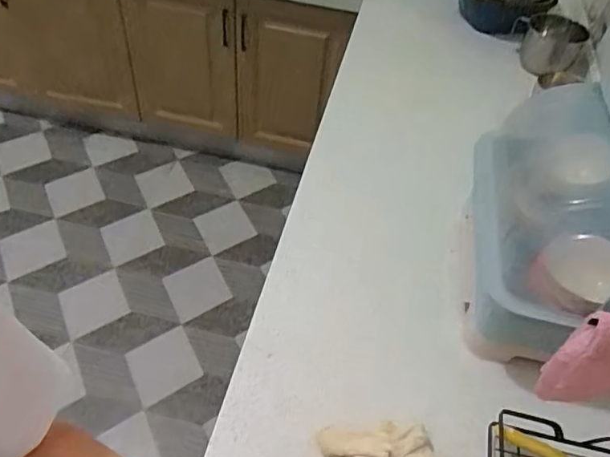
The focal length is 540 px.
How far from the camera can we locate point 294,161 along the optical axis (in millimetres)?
2075

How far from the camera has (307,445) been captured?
68.0 centimetres

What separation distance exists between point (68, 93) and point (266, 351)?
5.818ft

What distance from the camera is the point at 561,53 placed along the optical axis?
1322 millimetres

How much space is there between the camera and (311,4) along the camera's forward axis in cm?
167.9

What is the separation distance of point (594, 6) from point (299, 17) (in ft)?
2.732

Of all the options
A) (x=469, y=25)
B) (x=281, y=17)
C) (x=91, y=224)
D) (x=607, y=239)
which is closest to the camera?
(x=607, y=239)

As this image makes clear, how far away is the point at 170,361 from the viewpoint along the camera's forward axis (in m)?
1.577

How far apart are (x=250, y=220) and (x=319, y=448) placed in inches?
50.70

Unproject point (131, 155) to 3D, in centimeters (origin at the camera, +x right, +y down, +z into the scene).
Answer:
(-71.1, -28.8, 219.7)

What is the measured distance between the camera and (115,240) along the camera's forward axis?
191.0 cm

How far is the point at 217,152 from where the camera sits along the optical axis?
84.13 inches

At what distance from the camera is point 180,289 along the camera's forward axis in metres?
1.758

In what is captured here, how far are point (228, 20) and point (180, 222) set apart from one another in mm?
710

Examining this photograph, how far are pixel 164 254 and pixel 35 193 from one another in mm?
590

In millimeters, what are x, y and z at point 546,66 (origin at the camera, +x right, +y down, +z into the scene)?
(580, -386, 1331)

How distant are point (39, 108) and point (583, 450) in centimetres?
218.8

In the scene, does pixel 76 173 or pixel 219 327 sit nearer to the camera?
pixel 219 327

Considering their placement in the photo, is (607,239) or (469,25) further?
(469,25)

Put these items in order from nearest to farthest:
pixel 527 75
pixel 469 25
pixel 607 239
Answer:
pixel 607 239 < pixel 527 75 < pixel 469 25

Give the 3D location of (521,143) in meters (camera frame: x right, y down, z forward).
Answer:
(0.351, -0.136, 0.891)

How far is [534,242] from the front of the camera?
775 mm

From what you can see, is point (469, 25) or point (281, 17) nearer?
point (469, 25)
